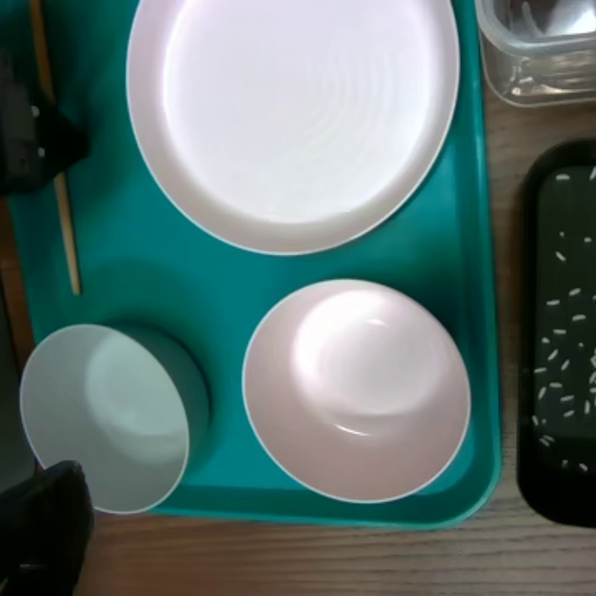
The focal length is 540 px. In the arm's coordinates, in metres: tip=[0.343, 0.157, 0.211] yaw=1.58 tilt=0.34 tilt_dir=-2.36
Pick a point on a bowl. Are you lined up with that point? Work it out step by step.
Bowl: pixel (355, 371)
Going straight down, the gripper lands at: (439, 290)
Offset right in the picture ~ -0.045 m
Offset up in the picture ~ -0.048 m
Picture right, in the arm's axes = (cos(yaw), sin(yaw)) = (cos(1.58), sin(1.58)) = (-0.009, 1.000)
Picture up, in the arm's axes = (-sin(yaw), cos(yaw)) = (-1.000, -0.009)
Move = offset right * picture right + offset up * picture up = -0.045 * (-0.009, 1.000) + (-0.048) * (-1.000, -0.009) = (0.048, -0.045) m
Target = tip + move = (0.343, 0.157) + (0.048, -0.045) = (0.391, 0.112) m
Length of the move = sqrt(0.048**2 + (-0.045)**2) = 0.066 m
Lined up (within 0.02 m)? 0.066 >= 0.02, so no
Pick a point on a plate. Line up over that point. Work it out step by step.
Plate: pixel (292, 91)
Going straight down, the gripper lands at: (439, 290)
Offset right in the picture ~ -0.085 m
Offset up in the picture ~ 0.109 m
Picture right, in the arm's axes = (cos(yaw), sin(yaw)) = (cos(1.58), sin(1.58)) = (-0.009, 1.000)
Picture up, in the arm's axes = (-sin(yaw), cos(yaw)) = (-1.000, -0.009)
Move = offset right * picture right + offset up * picture up = -0.085 * (-0.009, 1.000) + 0.109 * (-1.000, -0.009) = (-0.108, -0.086) m
Target = tip + move = (0.343, 0.157) + (-0.108, -0.086) = (0.235, 0.071) m
Length of the move = sqrt((-0.108)**2 + (-0.086)**2) = 0.138 m
Lined up already (within 0.02 m)? 0.138 >= 0.02, so no
